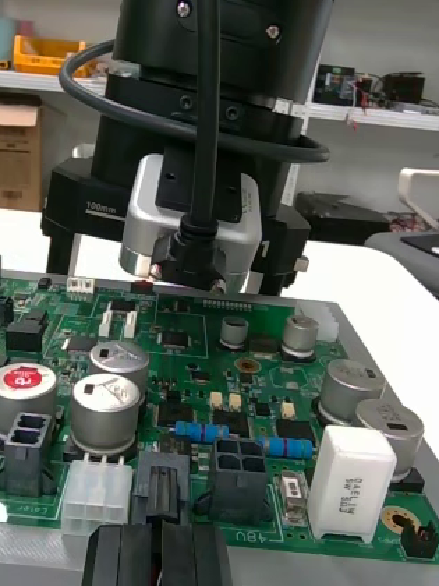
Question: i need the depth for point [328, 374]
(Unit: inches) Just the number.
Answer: 6.6

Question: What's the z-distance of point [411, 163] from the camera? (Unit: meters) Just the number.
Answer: 2.689

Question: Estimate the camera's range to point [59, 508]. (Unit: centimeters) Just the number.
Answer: 12.1

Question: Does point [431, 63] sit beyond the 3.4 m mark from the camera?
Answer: No

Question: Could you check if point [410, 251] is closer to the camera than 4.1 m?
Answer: Yes

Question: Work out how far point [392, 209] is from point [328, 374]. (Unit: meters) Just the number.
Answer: 2.768

